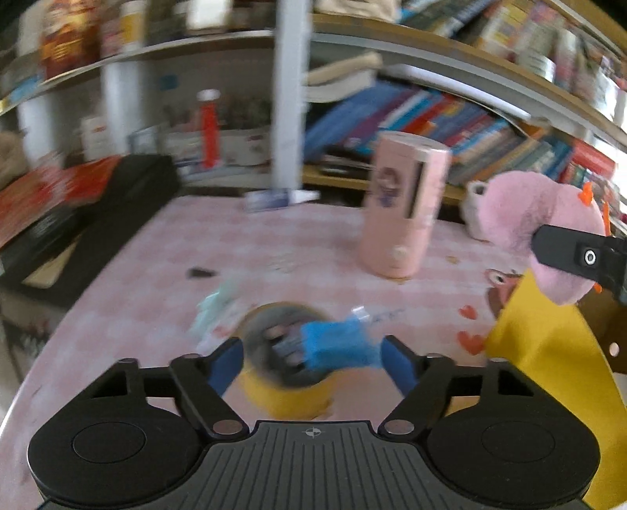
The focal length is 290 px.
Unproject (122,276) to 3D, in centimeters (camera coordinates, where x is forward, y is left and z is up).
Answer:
(31.3, 24.2, -0.7)

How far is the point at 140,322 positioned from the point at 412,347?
0.275m

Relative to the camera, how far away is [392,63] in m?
0.464

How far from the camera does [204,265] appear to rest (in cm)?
34.3

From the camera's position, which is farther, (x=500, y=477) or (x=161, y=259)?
(x=161, y=259)

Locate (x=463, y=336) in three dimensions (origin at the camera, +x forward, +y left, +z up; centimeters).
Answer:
(27.8, -15.9, -7.0)

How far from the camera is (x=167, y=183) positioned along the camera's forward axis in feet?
1.579

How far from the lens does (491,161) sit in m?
0.502

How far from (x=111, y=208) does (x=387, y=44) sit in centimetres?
56.5

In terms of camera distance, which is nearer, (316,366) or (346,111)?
(316,366)

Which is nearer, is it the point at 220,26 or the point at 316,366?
the point at 316,366

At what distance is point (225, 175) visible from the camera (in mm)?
580

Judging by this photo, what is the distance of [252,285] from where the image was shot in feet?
1.056

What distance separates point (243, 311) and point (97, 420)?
17.5cm

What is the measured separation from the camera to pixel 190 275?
324 millimetres

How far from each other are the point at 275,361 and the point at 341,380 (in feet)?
0.218

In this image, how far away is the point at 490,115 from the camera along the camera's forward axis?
45.0 centimetres

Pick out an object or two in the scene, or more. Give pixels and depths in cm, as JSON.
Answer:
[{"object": "yellow tape roll", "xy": [290, 396], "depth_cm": 18.4}]
